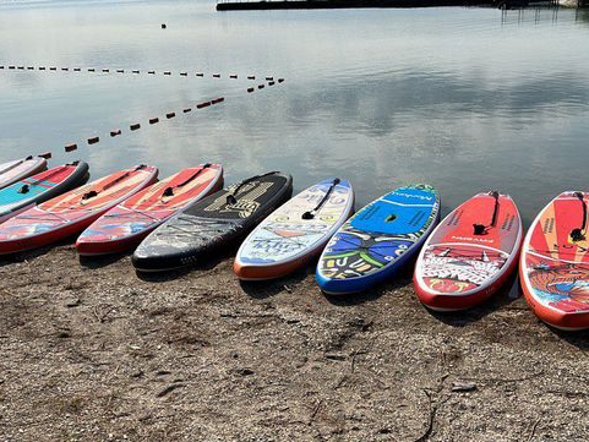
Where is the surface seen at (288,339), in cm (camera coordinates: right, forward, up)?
(-7, 760, -139)

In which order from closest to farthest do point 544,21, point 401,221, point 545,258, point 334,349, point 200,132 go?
point 334,349, point 545,258, point 401,221, point 200,132, point 544,21

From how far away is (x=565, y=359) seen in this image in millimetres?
6968

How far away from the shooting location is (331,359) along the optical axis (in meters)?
7.16

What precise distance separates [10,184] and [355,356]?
953 centimetres

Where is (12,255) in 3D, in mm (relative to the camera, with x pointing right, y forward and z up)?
(-4541, 10531, -553)

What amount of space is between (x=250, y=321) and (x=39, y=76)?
2815 cm

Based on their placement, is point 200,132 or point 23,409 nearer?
point 23,409

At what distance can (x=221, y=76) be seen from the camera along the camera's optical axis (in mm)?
29460

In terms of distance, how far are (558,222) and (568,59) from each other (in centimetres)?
2211

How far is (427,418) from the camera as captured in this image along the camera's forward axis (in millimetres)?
6097

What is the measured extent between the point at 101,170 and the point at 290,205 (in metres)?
6.55

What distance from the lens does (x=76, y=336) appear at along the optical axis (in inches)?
310

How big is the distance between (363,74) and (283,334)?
2182 centimetres

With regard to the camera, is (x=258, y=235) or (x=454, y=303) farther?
(x=258, y=235)

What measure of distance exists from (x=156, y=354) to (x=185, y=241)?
2.89m

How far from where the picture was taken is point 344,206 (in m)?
11.4

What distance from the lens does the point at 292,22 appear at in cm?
5776

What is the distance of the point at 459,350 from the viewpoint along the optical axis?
7198 millimetres

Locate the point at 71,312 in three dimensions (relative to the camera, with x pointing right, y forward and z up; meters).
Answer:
(-2.90, 8.49, -1.20)

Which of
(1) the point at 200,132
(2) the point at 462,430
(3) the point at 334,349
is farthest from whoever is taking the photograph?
(1) the point at 200,132

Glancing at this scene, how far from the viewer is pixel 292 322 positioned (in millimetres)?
8010

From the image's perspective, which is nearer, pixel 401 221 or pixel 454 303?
pixel 454 303
